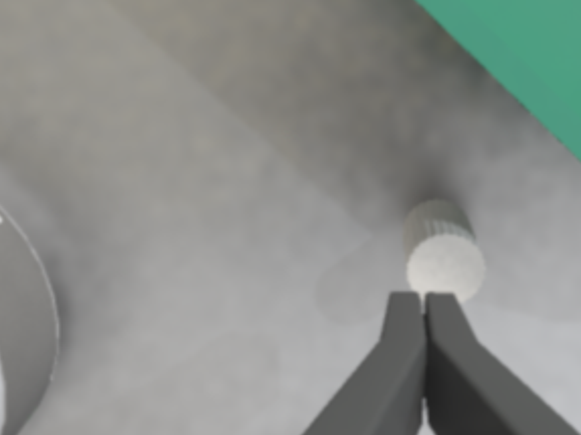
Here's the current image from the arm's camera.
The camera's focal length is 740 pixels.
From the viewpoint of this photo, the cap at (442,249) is 145 mm away.
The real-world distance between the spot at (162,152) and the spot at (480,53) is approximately 80 mm.
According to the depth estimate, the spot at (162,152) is 168 mm from the camera.
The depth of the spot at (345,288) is 174 mm.
